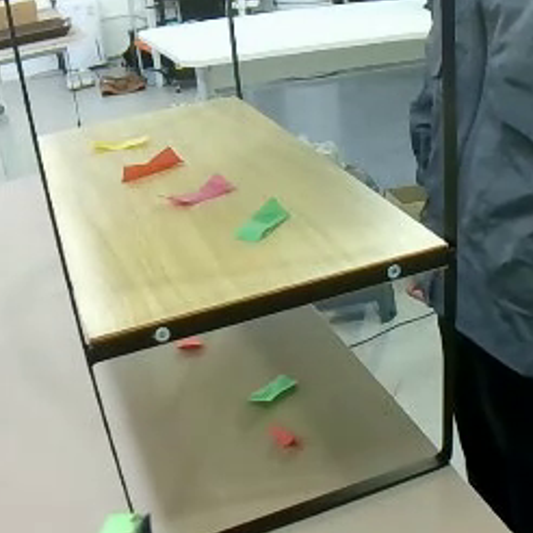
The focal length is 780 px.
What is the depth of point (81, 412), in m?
0.584
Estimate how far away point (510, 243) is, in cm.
57.9
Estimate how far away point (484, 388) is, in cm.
75.2
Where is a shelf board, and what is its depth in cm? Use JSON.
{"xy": [152, 267], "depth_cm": 43.5}
